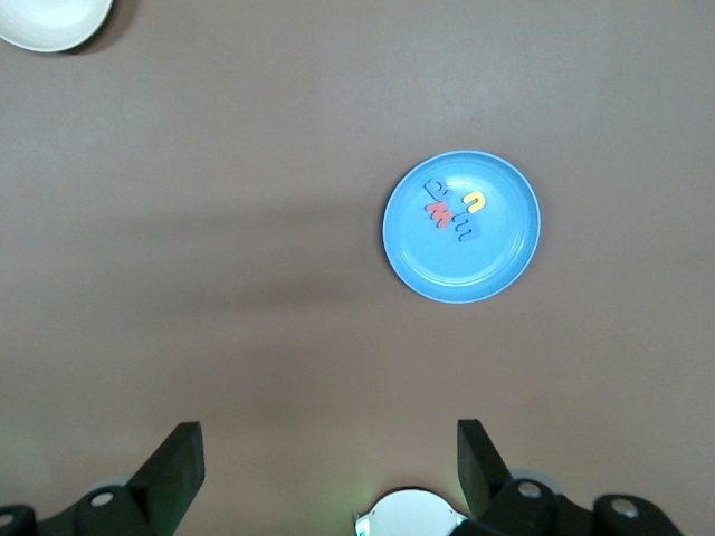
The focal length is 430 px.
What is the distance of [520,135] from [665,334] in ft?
1.143

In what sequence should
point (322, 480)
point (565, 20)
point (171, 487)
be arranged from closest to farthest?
point (171, 487)
point (565, 20)
point (322, 480)

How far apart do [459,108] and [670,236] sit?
1.058 feet

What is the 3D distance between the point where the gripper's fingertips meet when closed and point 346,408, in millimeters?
517

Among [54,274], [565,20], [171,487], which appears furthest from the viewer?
[54,274]

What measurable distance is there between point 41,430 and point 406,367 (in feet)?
1.983

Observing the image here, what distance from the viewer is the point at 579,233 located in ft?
1.847

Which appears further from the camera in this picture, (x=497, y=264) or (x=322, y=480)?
(x=322, y=480)

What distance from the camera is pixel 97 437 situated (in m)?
0.700

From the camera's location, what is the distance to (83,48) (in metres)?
0.531

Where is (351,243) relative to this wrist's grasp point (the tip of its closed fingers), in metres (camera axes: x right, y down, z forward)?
(-0.001, -0.095, 0.421)

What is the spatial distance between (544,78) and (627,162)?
0.149 metres

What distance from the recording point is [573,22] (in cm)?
49.4

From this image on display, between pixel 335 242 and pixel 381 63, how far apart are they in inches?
9.08

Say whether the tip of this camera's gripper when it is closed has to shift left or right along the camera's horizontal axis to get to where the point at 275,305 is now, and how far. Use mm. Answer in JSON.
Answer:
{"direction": "left", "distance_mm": 109}

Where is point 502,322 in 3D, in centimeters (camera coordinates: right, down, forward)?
(19.9, 7.3, 60.4)

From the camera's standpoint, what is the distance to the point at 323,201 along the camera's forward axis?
570mm

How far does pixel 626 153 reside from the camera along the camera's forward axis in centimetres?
53.1

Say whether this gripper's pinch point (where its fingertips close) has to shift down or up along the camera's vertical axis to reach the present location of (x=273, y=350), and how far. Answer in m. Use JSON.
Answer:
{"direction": "down", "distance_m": 0.058}

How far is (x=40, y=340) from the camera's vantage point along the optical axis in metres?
0.654

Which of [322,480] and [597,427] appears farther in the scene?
[322,480]

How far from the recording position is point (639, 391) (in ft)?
2.046

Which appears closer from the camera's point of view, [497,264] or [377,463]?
[497,264]

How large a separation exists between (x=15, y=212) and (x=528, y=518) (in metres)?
0.735

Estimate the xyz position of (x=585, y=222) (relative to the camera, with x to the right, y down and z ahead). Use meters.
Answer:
(0.294, -0.061, 0.558)

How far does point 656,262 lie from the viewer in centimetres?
56.8

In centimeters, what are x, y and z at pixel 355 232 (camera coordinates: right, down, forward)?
(-0.5, -5.0, 58.0)
